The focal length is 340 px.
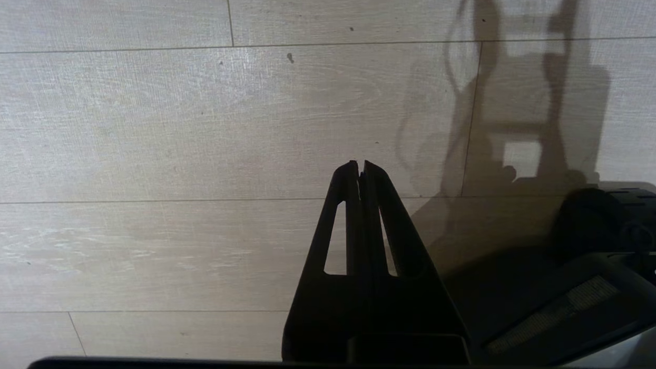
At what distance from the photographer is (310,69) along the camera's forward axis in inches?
15.93

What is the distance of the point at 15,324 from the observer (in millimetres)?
570

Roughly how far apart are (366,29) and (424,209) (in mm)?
243

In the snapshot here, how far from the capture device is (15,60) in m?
0.410

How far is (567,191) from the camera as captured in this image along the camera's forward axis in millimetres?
456

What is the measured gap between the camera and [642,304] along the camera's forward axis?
24.2cm

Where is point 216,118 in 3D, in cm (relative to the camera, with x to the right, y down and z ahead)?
(-13.9, -8.3, 43.0)

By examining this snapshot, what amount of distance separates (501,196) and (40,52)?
0.605m

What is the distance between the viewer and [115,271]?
1.718 feet

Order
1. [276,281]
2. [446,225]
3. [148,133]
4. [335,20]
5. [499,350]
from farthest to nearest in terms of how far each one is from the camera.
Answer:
[276,281]
[446,225]
[148,133]
[335,20]
[499,350]

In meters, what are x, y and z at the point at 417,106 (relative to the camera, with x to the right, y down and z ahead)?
(0.110, -0.095, 0.418)

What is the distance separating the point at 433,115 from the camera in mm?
422

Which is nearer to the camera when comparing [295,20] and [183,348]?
[295,20]

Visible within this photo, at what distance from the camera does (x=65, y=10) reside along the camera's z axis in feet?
1.271

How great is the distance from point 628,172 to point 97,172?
706mm

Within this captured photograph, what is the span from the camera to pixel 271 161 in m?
0.450

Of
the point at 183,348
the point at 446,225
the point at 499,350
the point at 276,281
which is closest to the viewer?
the point at 499,350

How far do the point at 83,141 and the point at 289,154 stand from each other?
27.0cm

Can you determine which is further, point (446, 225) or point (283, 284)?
point (283, 284)

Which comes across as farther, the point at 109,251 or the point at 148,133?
the point at 109,251

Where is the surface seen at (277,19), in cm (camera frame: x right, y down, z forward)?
(-5.6, -18.6, 38.5)

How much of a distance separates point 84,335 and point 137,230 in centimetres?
24.9

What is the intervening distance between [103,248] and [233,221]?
20.9 cm
